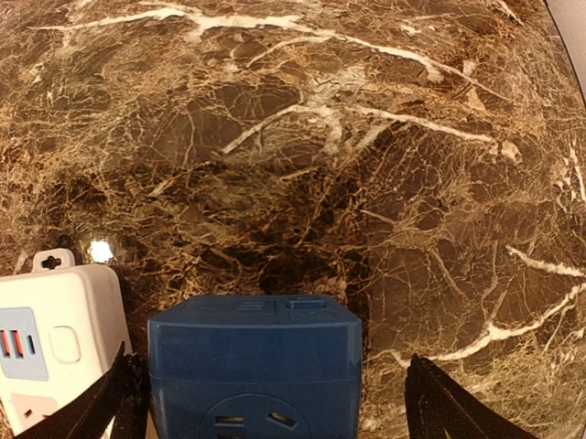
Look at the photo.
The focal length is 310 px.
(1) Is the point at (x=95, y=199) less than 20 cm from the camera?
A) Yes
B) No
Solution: A)
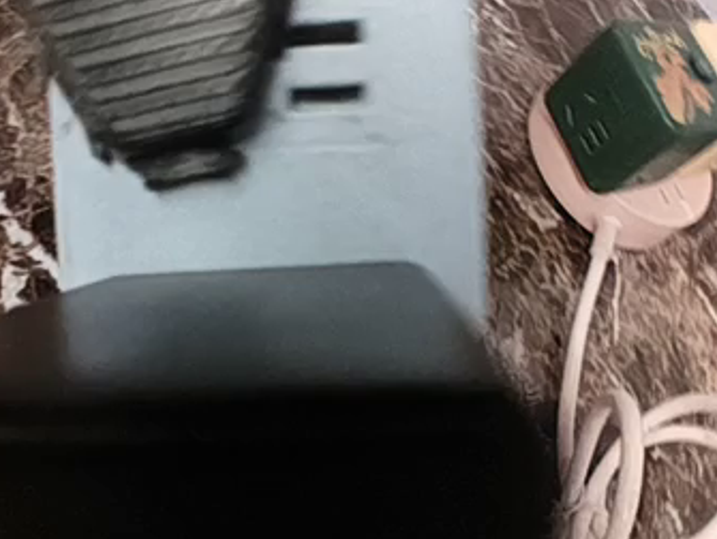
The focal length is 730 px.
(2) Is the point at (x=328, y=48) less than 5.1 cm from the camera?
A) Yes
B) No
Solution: B)
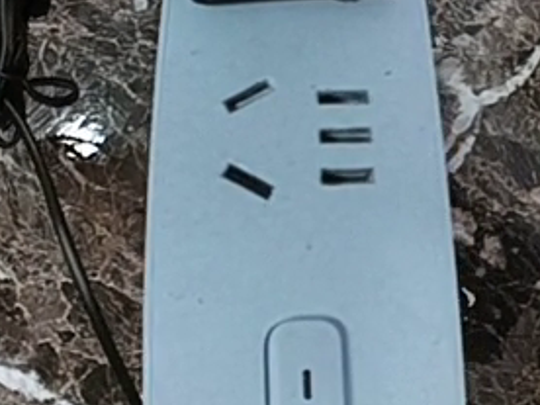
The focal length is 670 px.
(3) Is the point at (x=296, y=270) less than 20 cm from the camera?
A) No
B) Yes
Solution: B)
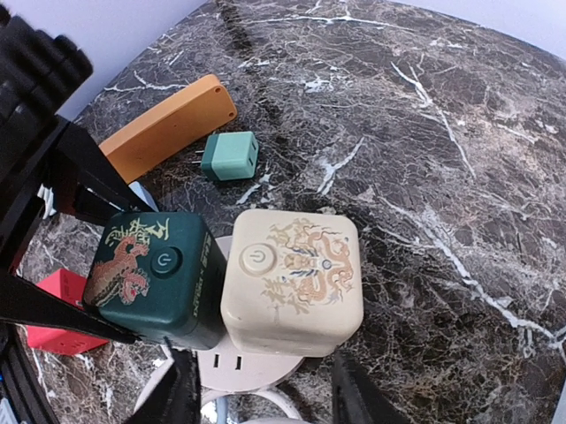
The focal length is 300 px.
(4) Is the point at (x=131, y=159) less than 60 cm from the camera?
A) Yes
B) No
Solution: A)
